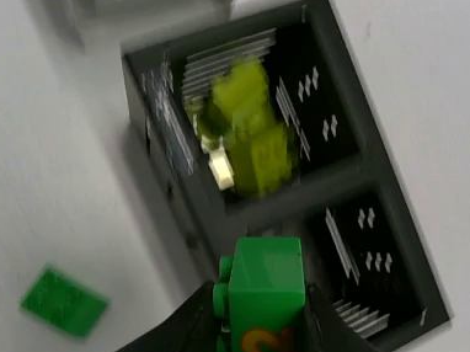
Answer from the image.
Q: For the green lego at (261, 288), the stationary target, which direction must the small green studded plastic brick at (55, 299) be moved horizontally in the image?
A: right
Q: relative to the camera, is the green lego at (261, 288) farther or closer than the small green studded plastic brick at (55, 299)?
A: closer
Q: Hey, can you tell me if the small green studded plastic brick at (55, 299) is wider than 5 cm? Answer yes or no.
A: no
